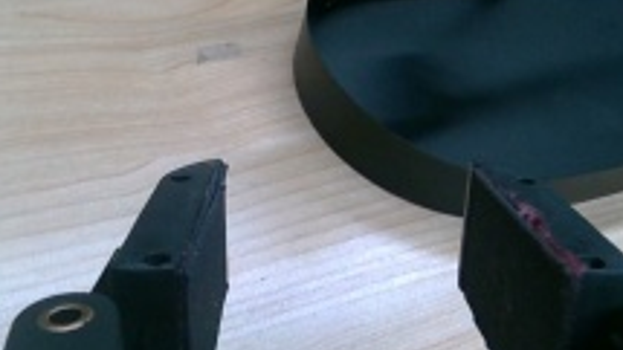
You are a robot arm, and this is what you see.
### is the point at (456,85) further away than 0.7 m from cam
nope

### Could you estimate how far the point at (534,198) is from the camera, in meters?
About 0.091 m from the camera.

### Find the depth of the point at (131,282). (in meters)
Roughly 0.073 m.

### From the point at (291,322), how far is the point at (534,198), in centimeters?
14.2 cm or so.

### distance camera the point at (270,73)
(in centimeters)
Approximately 29.0 cm.

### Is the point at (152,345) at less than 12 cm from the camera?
yep

